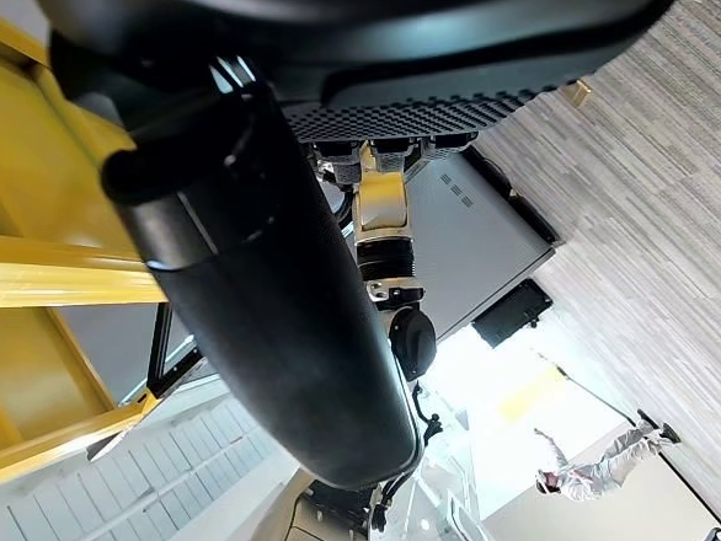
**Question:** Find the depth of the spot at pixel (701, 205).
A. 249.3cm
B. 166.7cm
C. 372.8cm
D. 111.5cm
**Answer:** D

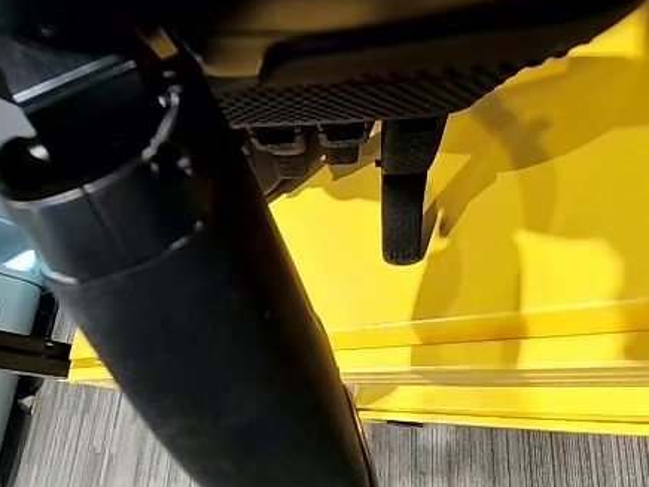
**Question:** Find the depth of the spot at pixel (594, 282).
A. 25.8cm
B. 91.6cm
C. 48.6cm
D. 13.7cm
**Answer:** D

